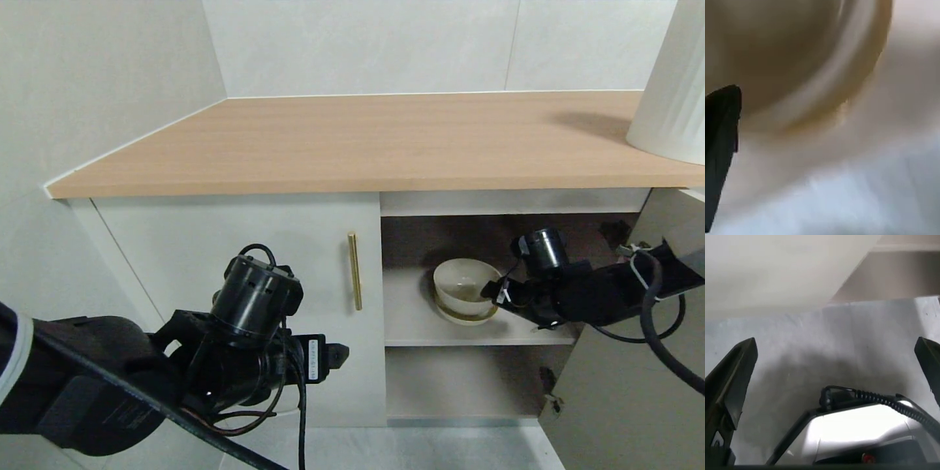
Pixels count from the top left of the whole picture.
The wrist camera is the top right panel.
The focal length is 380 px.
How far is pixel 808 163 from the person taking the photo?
0.224 m

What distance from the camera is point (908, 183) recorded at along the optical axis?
0.602 meters

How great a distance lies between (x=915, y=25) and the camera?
0.660 ft

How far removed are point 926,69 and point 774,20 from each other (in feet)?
0.319

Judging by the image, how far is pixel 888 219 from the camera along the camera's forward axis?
24.40 inches

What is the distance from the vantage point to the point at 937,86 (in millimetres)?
196

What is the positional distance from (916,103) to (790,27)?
9.0cm

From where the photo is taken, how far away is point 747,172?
237 millimetres

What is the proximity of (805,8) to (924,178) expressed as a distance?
43.1 cm

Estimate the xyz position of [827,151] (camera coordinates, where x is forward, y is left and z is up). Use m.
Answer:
(0.221, -0.004, -0.020)

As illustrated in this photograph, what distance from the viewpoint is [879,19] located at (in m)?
0.209

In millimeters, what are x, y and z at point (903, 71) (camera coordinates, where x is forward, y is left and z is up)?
(205, -45, 25)

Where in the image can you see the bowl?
(727, 9)

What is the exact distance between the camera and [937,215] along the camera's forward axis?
588 millimetres
